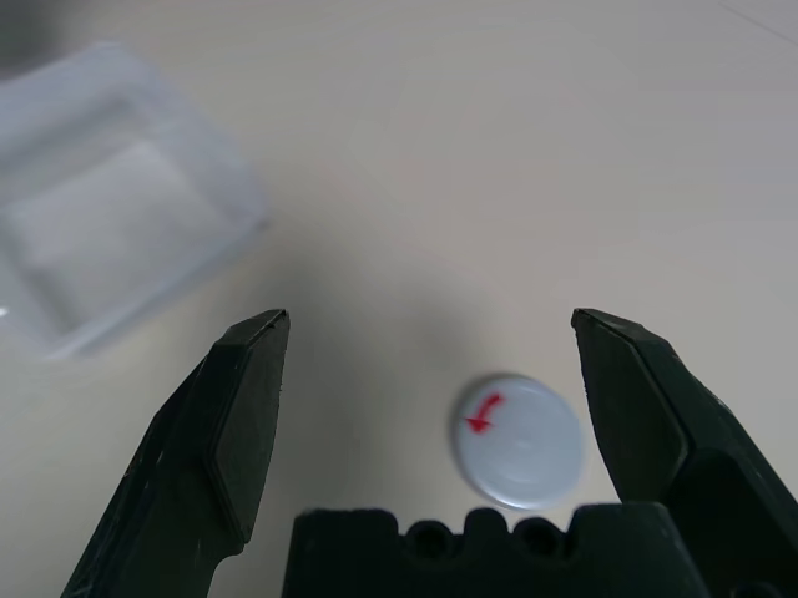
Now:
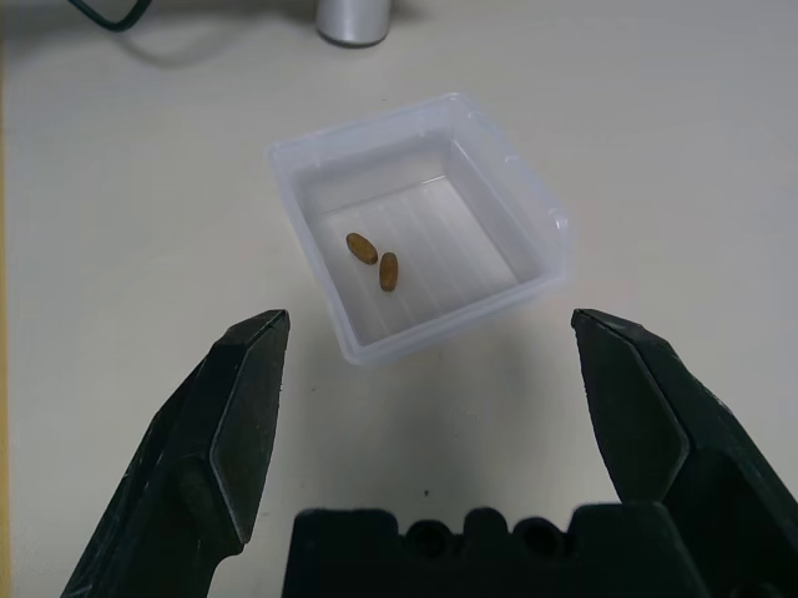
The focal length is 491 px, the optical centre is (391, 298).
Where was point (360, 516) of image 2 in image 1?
on the gripper
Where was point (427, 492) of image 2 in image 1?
hidden
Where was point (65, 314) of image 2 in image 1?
out of view
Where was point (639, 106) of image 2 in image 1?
[360, 0]
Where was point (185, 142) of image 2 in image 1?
out of view
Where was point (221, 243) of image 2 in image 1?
out of view
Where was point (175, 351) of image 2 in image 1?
out of view
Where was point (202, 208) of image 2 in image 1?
out of view
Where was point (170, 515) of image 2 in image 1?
on the gripper
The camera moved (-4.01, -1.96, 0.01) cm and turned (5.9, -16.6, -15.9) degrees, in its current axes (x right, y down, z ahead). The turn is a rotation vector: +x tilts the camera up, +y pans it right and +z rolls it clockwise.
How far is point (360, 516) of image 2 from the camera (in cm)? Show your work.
In image 1: it moves with the camera, so can't triangulate
Depth by eye ≈ 6.2 cm
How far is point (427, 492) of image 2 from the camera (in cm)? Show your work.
In image 1: hidden, so can't triangulate
Depth by eye ≈ 18.1 cm
